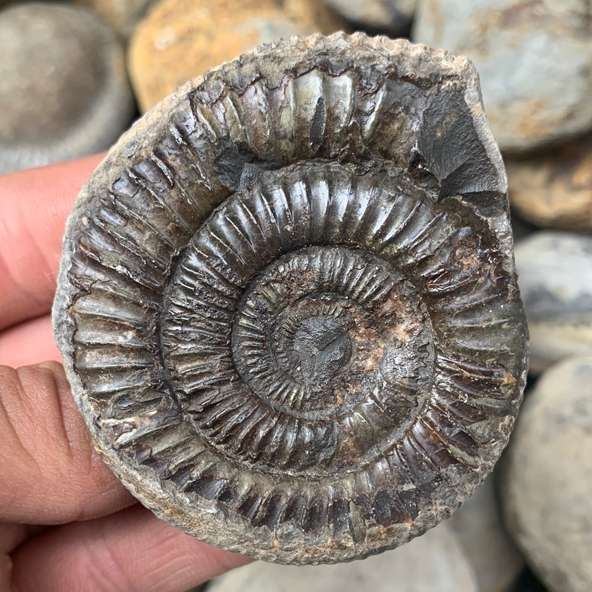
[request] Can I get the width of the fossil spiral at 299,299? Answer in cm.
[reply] 6.2
